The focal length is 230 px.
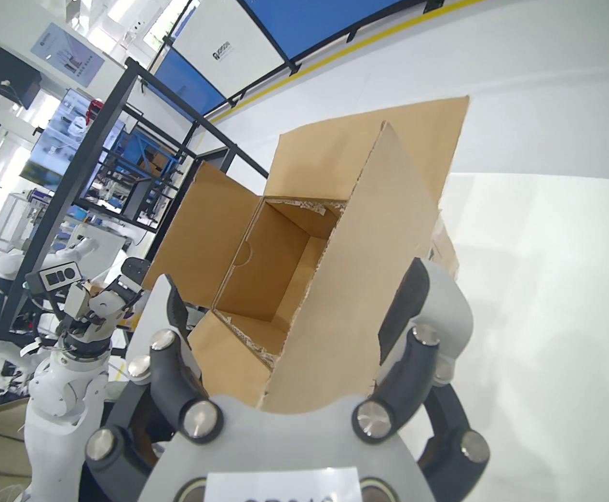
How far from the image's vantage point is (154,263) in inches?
13.95

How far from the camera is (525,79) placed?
1.030 metres

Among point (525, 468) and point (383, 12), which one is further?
point (383, 12)

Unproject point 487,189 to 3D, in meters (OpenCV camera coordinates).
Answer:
(0.275, -0.089, 0.357)

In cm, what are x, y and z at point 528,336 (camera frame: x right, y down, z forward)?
(26.6, 10.3, 27.3)

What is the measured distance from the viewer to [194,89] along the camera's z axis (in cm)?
329.1

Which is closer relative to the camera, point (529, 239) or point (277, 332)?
point (529, 239)

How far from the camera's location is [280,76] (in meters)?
2.824

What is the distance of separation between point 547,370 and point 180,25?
155.34 inches

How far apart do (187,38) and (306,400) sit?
377.0cm

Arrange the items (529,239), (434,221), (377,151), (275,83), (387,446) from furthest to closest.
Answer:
(275,83)
(529,239)
(434,221)
(377,151)
(387,446)

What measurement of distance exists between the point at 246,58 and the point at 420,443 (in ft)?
11.630

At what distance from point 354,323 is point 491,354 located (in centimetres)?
24.0

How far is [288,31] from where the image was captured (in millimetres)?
2240

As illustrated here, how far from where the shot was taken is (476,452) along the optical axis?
0.205 ft

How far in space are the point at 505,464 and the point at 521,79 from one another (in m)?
1.529

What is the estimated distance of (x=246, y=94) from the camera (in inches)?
131.52

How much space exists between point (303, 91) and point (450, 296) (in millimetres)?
2716

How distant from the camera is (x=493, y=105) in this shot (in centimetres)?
108.9

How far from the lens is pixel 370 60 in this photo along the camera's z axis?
1843mm

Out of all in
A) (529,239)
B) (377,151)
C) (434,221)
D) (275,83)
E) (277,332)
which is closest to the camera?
(377,151)

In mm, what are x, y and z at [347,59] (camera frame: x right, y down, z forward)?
(373, -1690, 2067)

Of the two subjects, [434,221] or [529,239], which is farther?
[529,239]
